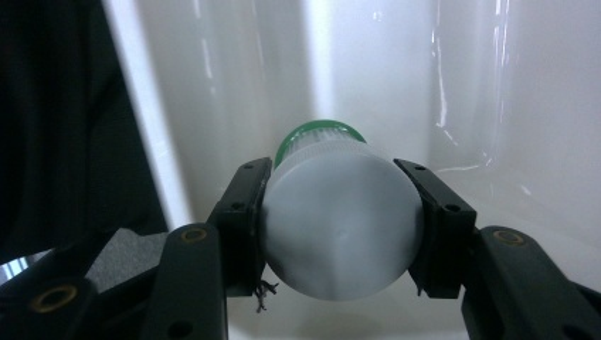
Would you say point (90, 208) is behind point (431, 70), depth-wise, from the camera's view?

Yes

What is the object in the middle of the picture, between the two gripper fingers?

It is a cylindrical container with a round lid facing the camera.

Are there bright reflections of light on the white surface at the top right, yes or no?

Yes

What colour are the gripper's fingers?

Mostly black

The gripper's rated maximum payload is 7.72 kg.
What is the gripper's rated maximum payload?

7.72 kg

